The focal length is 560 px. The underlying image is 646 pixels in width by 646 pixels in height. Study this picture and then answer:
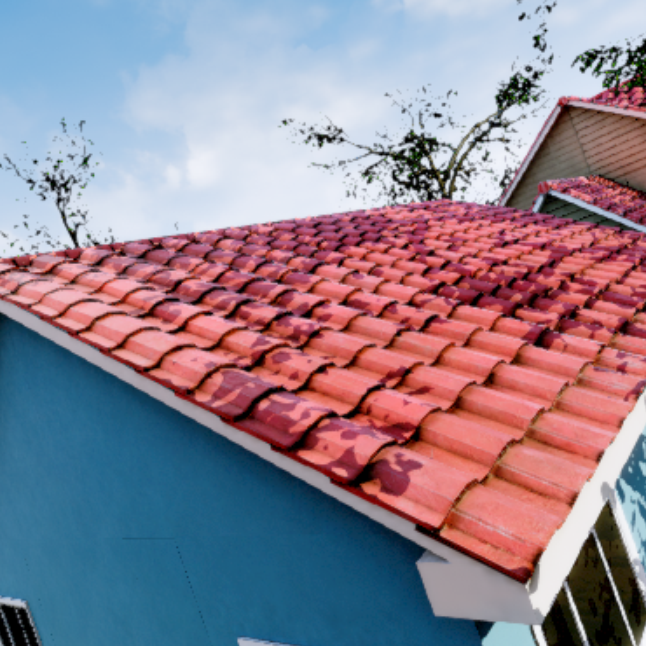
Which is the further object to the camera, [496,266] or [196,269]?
[496,266]

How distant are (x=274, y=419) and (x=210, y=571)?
2129 millimetres

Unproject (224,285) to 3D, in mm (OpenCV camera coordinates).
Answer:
(-1048, -433, 6329)

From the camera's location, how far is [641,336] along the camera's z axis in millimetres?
5491

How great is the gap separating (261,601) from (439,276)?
412cm

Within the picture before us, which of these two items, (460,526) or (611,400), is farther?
(611,400)

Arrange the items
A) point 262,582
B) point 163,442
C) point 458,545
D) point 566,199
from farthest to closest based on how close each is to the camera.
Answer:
point 566,199 → point 163,442 → point 262,582 → point 458,545

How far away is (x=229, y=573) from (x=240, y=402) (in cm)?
183

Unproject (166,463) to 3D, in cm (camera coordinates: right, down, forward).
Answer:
(-131, 120, 515)

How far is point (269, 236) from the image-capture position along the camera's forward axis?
8.85 meters

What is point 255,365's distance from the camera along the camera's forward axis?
14.9ft

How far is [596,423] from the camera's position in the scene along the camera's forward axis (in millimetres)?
3874

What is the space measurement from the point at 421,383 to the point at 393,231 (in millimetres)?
5364

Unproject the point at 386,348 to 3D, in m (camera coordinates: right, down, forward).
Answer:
(0.59, 0.22, 5.00)

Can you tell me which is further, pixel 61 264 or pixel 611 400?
pixel 61 264

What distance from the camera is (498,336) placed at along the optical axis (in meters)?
5.07

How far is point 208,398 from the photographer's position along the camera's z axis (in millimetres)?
4034

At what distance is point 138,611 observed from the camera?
6246 mm

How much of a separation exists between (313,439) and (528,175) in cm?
1906

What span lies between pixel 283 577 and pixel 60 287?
11.1ft

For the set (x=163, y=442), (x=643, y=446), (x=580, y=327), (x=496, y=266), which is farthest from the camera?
(x=496, y=266)

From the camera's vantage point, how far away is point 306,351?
4854 mm

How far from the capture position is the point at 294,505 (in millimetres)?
4107
